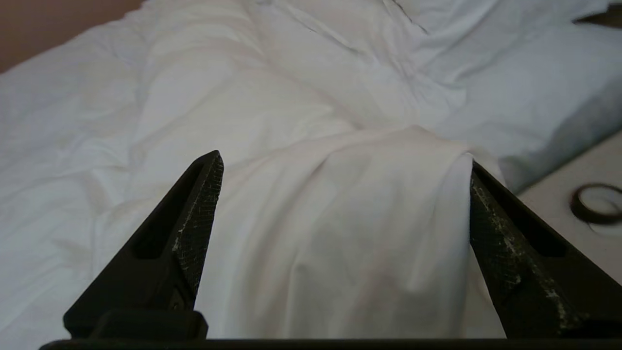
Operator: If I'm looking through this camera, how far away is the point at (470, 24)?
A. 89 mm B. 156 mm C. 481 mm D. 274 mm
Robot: C
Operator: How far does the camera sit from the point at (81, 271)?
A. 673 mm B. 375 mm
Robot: B
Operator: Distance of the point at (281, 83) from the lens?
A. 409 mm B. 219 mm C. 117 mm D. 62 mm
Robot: A
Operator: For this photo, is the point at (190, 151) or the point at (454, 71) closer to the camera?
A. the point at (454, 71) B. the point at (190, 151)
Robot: B
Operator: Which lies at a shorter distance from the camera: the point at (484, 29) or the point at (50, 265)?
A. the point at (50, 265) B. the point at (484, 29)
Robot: A
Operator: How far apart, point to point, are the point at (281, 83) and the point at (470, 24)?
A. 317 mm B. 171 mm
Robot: A
